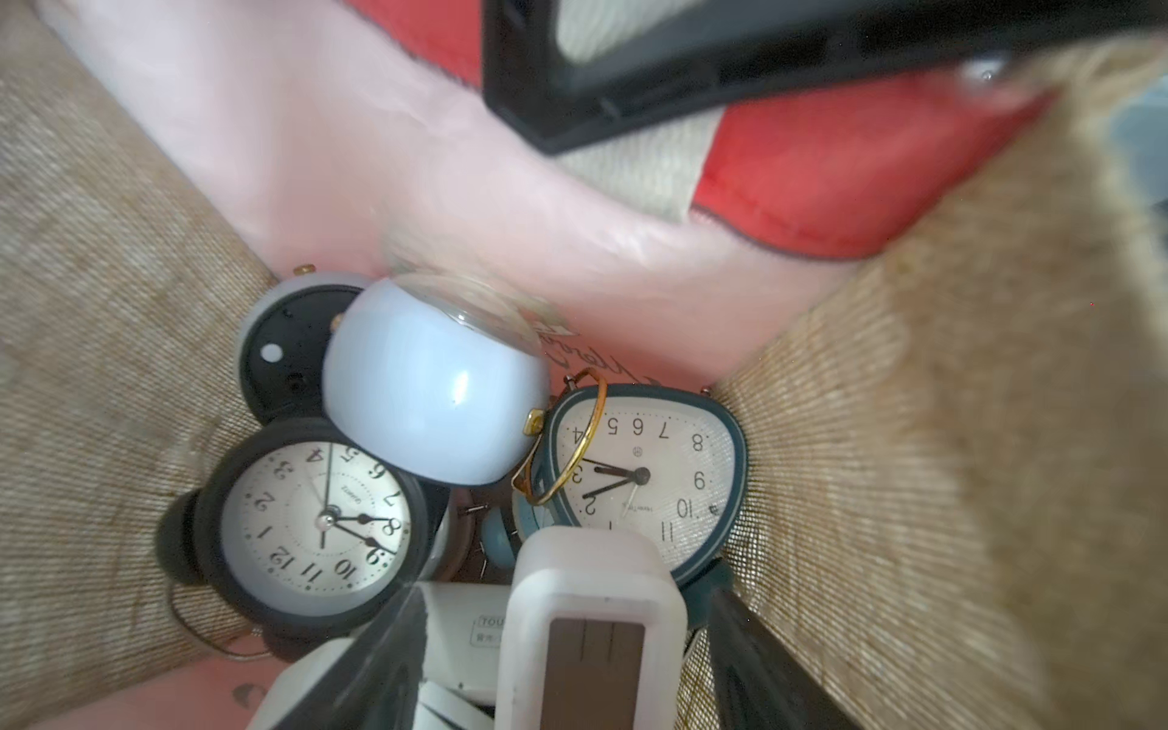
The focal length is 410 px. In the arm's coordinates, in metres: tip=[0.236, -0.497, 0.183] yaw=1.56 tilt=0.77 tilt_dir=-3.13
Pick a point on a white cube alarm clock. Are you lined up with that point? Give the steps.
White cube alarm clock: pixel (588, 626)
Spot straight below the gripper: (578, 584)
Gap right in the picture ≈ 0.002 m
Gap up in the picture ≈ -0.011 m
Picture right, in the arm's axes = (cos(yaw), sin(yaw)) = (cos(1.56), sin(1.56)) = (0.011, 1.000)
Picture up, in the arm's axes = (-sin(yaw), cos(yaw)) = (-1.000, 0.011)
Move = gap right * picture right + gap up * picture up = 0.002 * (0.011, 1.000) + (-0.011) * (-1.000, 0.011) = (0.011, 0.002) m
Target = tip + move = (0.236, -0.497) + (0.011, 0.002) = (0.247, -0.495) m
Distance to move = sqrt(0.011^2 + 0.002^2) = 0.011 m
Lined up (within 0.02 m)? 0.011 < 0.02, so yes
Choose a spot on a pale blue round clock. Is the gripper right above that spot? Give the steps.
Pale blue round clock: pixel (429, 385)
Spot straight below the gripper: (578, 584)
Gap right in the picture ≈ -0.051 m
Gap up in the picture ≈ 0.057 m
Picture right, in the arm's axes = (cos(yaw), sin(yaw)) = (cos(1.56), sin(1.56)) = (0.011, 1.000)
Picture up, in the arm's axes = (-sin(yaw), cos(yaw)) = (-1.000, 0.011)
Move = gap right * picture right + gap up * picture up = -0.051 * (0.011, 1.000) + 0.057 * (-1.000, 0.011) = (-0.058, -0.050) m
Target = tip + move = (0.236, -0.497) + (-0.058, -0.050) = (0.178, -0.547) m
Distance to move = sqrt((-0.058)^2 + (-0.050)^2) = 0.077 m
Lined up (within 0.02 m)? 0.077 >= 0.02, so no
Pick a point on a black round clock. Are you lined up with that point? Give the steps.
Black round clock: pixel (316, 524)
Spot straight below the gripper: (578, 584)
Gap right in the picture ≈ -0.104 m
Gap up in the picture ≈ 0.014 m
Picture right, in the arm's axes = (cos(yaw), sin(yaw)) = (cos(1.56), sin(1.56)) = (0.011, 1.000)
Picture up, in the arm's axes = (-sin(yaw), cos(yaw)) = (-1.000, 0.011)
Move = gap right * picture right + gap up * picture up = -0.104 * (0.011, 1.000) + 0.014 * (-1.000, 0.011) = (-0.015, -0.104) m
Target = tip + move = (0.236, -0.497) + (-0.015, -0.104) = (0.221, -0.601) m
Distance to move = sqrt((-0.015)^2 + (-0.104)^2) = 0.105 m
Lined up (within 0.02 m)? 0.105 >= 0.02, so no
